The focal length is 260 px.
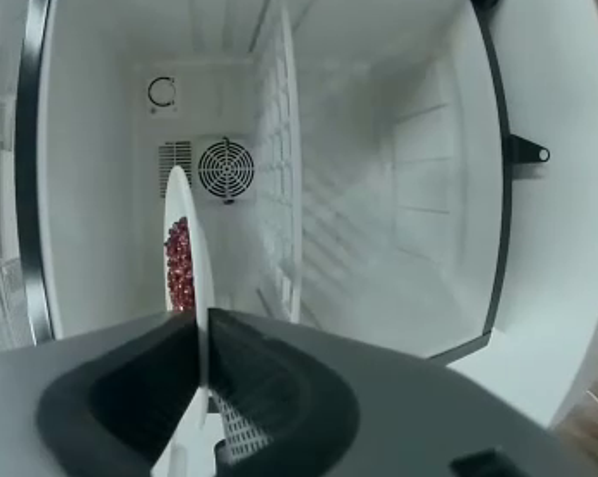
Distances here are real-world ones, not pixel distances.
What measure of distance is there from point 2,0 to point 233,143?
11.080ft

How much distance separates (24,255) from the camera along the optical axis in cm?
11.9

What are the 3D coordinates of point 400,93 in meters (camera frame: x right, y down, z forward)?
(0.155, -0.193, 0.344)

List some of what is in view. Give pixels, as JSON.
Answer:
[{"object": "food", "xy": [178, 262]}, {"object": "plate", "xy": [178, 210]}]

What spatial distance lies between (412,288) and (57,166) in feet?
1.408

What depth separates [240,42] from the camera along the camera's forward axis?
0.883 feet

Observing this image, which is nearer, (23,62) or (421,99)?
(23,62)

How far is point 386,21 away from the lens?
0.816ft

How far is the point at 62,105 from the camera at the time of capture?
0.398ft

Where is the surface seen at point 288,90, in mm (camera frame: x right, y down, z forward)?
(-3, -125, 204)

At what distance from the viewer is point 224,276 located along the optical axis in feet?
1.223

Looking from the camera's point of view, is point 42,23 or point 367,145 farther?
point 367,145

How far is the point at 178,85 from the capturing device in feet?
0.954

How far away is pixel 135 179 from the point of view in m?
0.302

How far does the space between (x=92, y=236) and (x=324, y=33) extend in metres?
0.353

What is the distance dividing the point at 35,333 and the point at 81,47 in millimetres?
250

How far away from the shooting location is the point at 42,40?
0.286 ft

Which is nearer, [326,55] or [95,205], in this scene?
[95,205]
